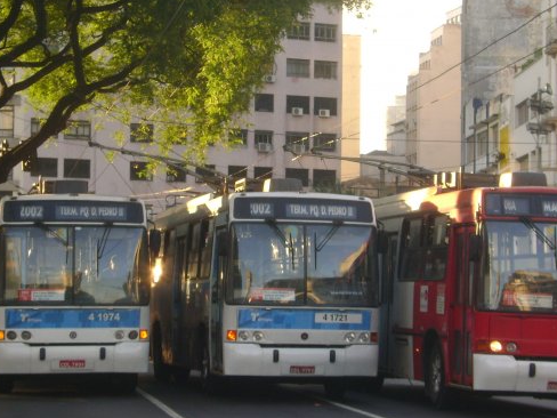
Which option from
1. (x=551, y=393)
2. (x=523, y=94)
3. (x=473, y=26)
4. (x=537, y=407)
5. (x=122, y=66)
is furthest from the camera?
(x=473, y=26)

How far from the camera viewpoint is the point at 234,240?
2123 centimetres

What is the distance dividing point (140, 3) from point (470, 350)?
793cm

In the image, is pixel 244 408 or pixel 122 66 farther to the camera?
pixel 122 66

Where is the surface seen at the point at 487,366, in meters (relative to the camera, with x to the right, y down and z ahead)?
(2.75, 2.06, 18.86)

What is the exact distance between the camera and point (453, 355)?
19.8m

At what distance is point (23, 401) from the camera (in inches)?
863

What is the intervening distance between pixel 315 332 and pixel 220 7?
5.47 meters

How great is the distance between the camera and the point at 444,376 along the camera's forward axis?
2011 cm

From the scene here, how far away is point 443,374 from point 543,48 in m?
39.0

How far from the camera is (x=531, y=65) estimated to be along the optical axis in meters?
62.4

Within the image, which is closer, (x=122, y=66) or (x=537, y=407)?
(x=537, y=407)

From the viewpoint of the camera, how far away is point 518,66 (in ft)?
227

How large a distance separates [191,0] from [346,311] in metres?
5.30

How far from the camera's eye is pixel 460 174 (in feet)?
70.7

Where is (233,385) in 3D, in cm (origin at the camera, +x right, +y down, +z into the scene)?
(-80, 311, 2538)

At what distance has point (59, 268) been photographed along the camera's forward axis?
2215 centimetres

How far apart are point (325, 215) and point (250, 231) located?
1.18m

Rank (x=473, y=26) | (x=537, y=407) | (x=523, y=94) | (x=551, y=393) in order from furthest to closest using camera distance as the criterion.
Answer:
(x=473, y=26) > (x=523, y=94) > (x=537, y=407) > (x=551, y=393)

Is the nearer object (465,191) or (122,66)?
(465,191)

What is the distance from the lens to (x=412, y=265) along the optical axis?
73.0ft

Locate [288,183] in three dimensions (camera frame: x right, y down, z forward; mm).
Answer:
(153, -406, 22719)

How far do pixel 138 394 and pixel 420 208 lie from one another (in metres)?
5.67
